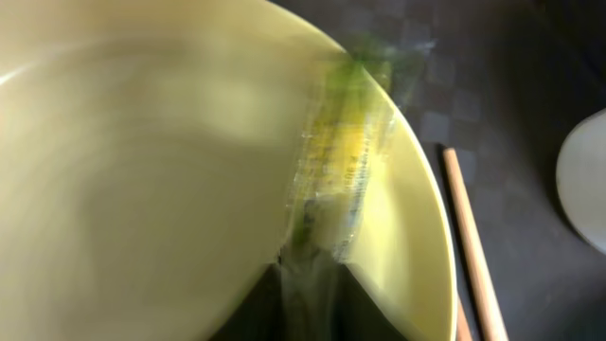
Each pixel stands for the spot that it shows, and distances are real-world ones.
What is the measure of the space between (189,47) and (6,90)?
0.058m

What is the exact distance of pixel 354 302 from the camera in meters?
0.072

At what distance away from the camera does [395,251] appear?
0.096 metres

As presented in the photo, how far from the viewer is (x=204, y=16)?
0.338ft

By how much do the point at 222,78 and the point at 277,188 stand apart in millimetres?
44

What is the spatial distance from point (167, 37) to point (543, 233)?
0.155m

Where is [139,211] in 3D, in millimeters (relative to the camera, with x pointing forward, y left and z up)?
(103, 56, -14)

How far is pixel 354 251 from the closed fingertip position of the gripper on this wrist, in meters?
0.019

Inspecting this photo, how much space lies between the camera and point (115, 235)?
0.101m

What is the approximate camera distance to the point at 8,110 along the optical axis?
0.097 m

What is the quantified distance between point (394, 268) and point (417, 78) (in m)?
0.074

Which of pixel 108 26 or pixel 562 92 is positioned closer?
pixel 108 26

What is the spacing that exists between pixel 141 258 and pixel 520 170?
5.58 inches

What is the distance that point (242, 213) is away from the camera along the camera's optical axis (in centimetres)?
10.6

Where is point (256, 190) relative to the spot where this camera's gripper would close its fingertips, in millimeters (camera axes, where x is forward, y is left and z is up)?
(12, 16, 27)

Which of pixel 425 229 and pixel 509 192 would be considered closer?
pixel 425 229

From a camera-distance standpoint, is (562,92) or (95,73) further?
(562,92)

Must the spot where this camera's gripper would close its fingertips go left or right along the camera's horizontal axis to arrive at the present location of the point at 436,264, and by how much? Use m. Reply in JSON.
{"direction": "right", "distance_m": 0.039}

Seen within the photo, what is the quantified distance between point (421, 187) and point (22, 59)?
13.0 cm

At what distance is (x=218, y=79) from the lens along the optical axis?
109 mm

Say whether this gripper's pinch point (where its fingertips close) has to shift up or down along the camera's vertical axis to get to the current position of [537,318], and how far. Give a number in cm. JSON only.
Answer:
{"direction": "down", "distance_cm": 2.0}

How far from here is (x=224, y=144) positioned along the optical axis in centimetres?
10.9

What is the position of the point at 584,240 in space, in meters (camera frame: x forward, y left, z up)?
(0.117, -0.107, -0.026)

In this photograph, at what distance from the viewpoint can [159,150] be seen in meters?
0.107

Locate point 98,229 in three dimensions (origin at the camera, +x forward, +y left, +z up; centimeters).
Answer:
(10.1, 6.9, -1.9)
